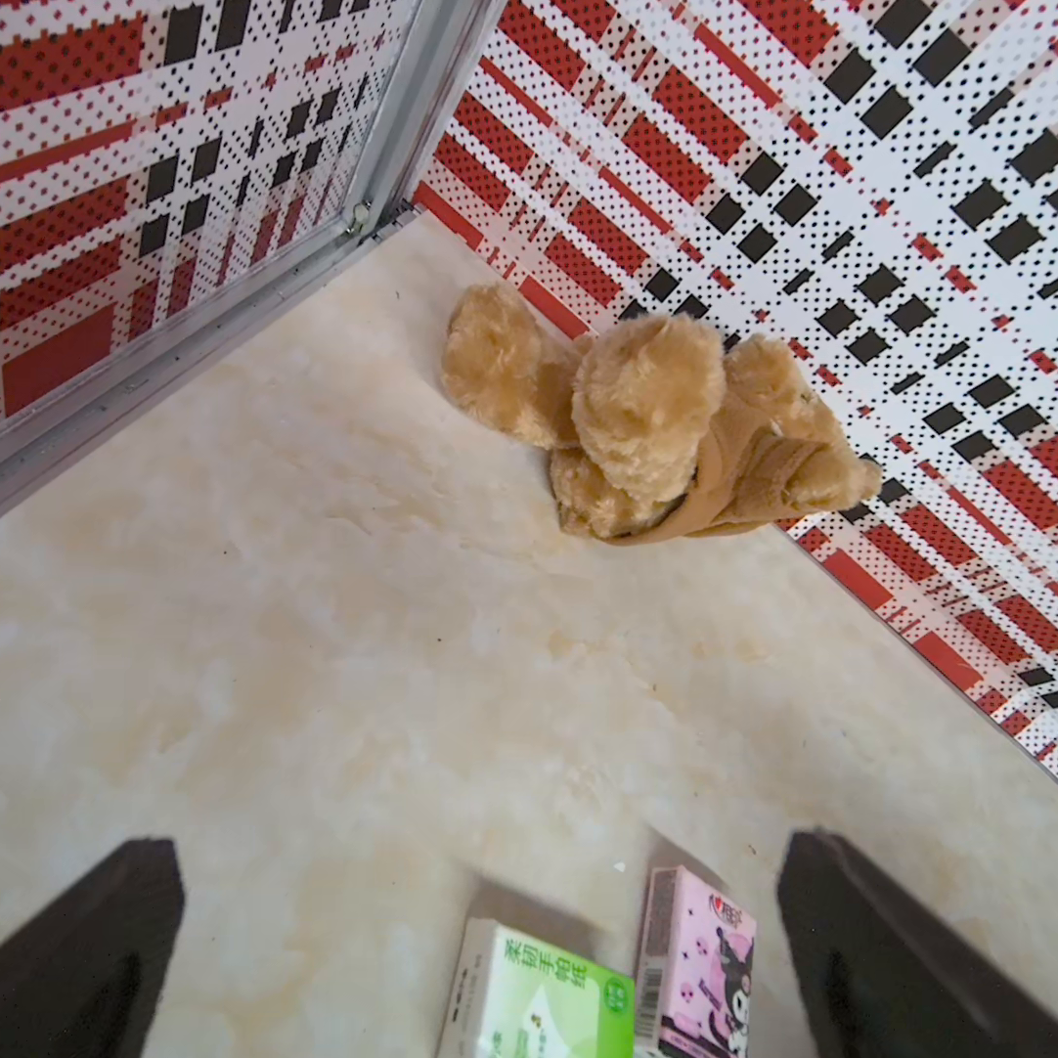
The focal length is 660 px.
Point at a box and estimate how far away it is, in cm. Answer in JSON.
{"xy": [537, 1028], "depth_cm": 25.7}
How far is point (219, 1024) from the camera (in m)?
0.234
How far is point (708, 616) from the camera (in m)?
0.468
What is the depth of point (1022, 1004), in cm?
6.3
